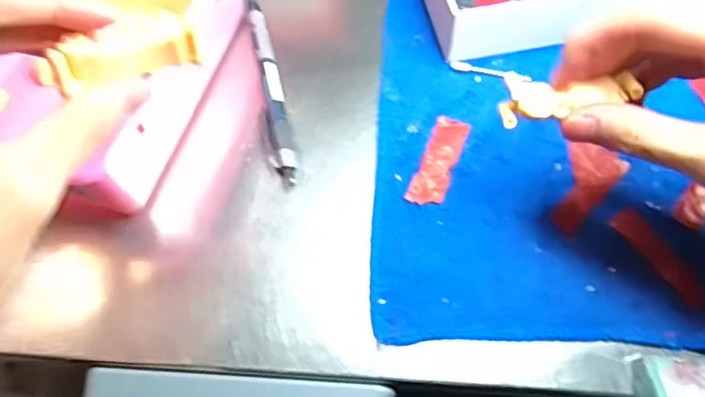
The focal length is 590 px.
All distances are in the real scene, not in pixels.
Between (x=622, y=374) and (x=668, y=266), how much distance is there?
0.209 feet

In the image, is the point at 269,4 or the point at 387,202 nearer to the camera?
the point at 387,202

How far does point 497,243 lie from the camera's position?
319 mm

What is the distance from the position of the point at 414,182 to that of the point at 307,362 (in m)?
0.114

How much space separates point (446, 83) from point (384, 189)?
0.268 feet

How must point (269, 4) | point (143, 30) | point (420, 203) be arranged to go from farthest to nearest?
point (269, 4)
point (420, 203)
point (143, 30)

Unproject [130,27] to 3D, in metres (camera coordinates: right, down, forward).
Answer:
(-0.084, -0.065, 0.226)

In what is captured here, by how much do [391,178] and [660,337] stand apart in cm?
16.1

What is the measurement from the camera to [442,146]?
0.342 m

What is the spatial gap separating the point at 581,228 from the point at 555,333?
2.34 inches

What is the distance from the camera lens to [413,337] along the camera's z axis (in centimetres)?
29.8

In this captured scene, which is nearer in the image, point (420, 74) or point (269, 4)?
point (420, 74)

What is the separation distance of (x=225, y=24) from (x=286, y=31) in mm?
276

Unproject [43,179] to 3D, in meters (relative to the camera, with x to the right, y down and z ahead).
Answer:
(-0.105, -0.007, 0.205)

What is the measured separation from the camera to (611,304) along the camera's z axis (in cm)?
30.3

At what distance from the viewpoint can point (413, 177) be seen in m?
0.335

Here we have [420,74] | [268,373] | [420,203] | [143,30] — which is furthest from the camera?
[420,74]

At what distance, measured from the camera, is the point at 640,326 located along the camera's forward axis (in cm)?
29.8

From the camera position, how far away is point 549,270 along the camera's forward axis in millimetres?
311

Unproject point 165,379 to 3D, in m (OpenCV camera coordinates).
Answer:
(-0.093, 0.090, 0.298)

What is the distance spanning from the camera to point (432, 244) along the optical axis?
1.049 feet

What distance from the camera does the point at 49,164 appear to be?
0.675 feet

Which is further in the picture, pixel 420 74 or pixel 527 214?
pixel 420 74
